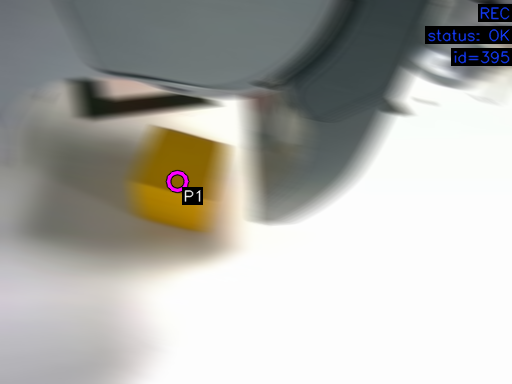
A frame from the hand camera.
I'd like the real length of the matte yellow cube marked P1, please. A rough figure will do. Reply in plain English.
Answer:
The overall length of the matte yellow cube marked P1 works out to 56 millimeters.
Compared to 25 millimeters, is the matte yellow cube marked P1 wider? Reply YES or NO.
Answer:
YES
